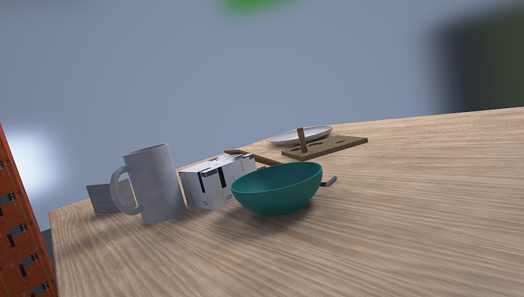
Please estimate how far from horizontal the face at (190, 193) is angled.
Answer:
90 deg
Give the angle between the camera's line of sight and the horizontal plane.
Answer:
9 deg
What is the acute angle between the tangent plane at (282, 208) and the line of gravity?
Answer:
43 deg
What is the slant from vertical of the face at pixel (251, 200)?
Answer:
16 deg
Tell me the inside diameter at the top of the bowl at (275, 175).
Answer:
121 millimetres
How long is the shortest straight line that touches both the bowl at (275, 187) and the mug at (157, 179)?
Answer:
109 millimetres
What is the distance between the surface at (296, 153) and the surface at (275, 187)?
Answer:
235 millimetres
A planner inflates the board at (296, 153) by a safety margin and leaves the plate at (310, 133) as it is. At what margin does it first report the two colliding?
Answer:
45 millimetres
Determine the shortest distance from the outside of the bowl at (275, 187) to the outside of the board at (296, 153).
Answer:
176 millimetres
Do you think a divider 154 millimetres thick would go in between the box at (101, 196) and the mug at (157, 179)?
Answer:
no
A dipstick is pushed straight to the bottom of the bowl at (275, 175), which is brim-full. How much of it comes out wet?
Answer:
36 millimetres
